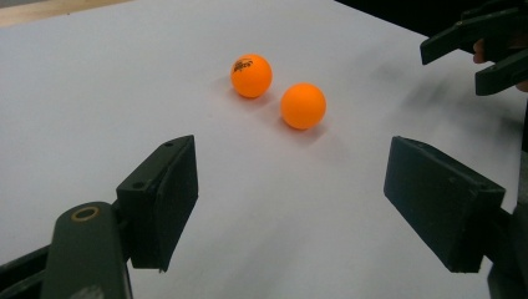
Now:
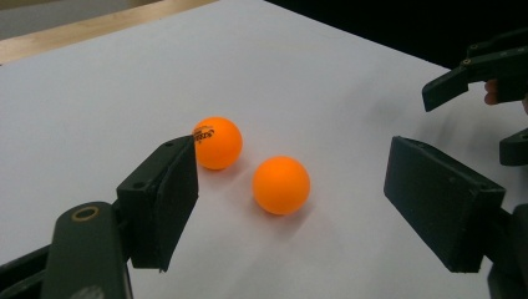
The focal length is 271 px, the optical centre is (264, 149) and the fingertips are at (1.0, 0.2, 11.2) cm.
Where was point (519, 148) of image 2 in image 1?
[489, 79]
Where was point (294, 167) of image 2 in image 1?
[315, 92]
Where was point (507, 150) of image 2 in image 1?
[481, 81]
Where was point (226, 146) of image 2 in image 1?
[260, 77]
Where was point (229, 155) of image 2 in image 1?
[262, 85]
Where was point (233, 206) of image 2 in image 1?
[263, 123]
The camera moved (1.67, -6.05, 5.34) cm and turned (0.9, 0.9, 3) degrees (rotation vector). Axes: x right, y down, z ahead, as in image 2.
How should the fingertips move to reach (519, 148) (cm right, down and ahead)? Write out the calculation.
In image 1: (489, 79)
Lens distortion: small
Without the rotation = (489, 79) rotated by (-0.9, -0.9, -3) degrees = (477, 73)
Parallax in y = 73 − 148 = -75 px
Pixels from centre = 73 − 149 = -76 px
Depth = (focal length × move down − pixels from centre × move ahead) ÷ parallax = (271 × (-6.05) − (-76) × 5.34) ÷ (-75) = (-1639.55 − (-405.84)) ÷ (-75) = -1233.71 ÷ (-75) = 16.4 cm
Right of the camera ≈ 15.6 cm
Down from the camera ≈ 0.0 cm
From the fingertips = (right, down, depth) − fingertips = (15.6, 0.0, 16.4) − (1.0, 0.2, 11.2) = (14.6, -0.2, 5.2) cm
If I closed now, would that point be between the fingertips? no
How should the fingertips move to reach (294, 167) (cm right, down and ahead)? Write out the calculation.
In image 1: (315, 92)
Lens distortion: small
Without the rotation = (315, 92) rotated by (-0.9, -0.9, -3) degrees = (308, 94)
Parallax in y = 94 − 167 = -73 px
Pixels from centre = 94 − 149 = -55 px
Depth = (focal length × move down − pixels from centre × move ahead) ÷ parallax = (271 × (-6.05) − (-55) × 5.34) ÷ (-73) = (-1639.55 − (-293.7)) ÷ (-73) = -1345.85 ÷ (-73) = 18.4 cm
Right of the camera = (x − centre x) × depth ÷ focal length = (294 − 264) × 18.4 ÷ 271 = 2.0 cm
Down from the camera = (y − centre y) × depth ÷ focal length = (167 − 149) × 18.4 ÷ 271 = 1.2 cm
From the fingertips = (right, down, depth) − fingertips = (2.0, 1.2, 18.4) − (1.0, 0.2, 11.2) = (1.0, 1.0, 7.2) cm
If I closed now, would that point be between the fingertips? no
